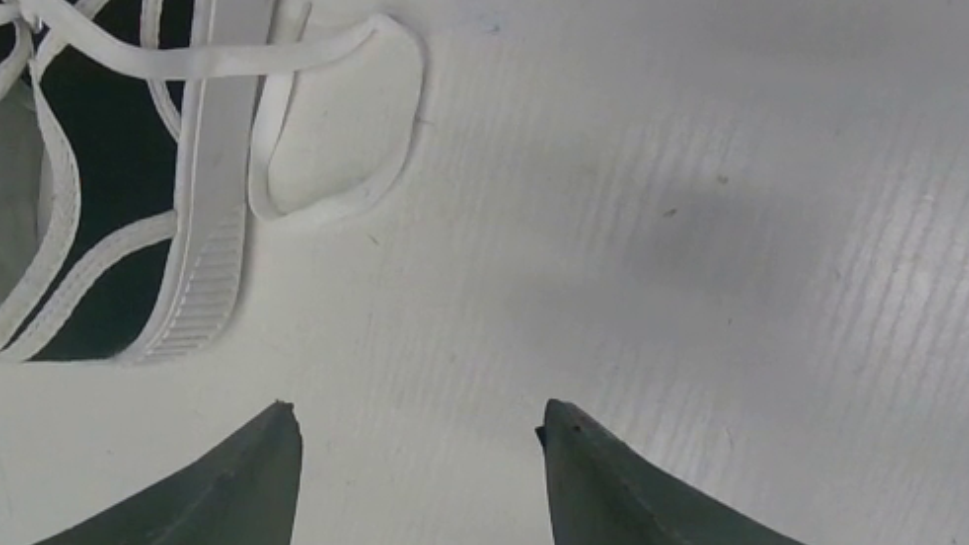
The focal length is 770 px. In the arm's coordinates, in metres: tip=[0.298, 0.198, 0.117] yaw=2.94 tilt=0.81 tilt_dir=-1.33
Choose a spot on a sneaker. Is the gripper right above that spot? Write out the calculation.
Sneaker: pixel (113, 58)
Going straight down, the gripper lands at: (563, 335)
Offset right in the picture ~ -0.118 m
Offset up in the picture ~ 0.083 m
Picture right, in the arm's axes = (cos(yaw), sin(yaw)) = (cos(2.94), sin(2.94)) = (-0.980, 0.200)
Picture up, in the arm's axes = (-sin(yaw), cos(yaw)) = (-0.200, -0.980)
Move = offset right * picture right + offset up * picture up = -0.118 * (-0.980, 0.200) + 0.083 * (-0.200, -0.980) = (0.099, -0.105) m
New position = tip + move = (0.298, 0.198) + (0.099, -0.105) = (0.397, 0.093) m
Distance to move = sqrt(0.099**2 + (-0.105)**2) = 0.144 m
Lined up (within 0.02 m)? 0.144 >= 0.02, so no
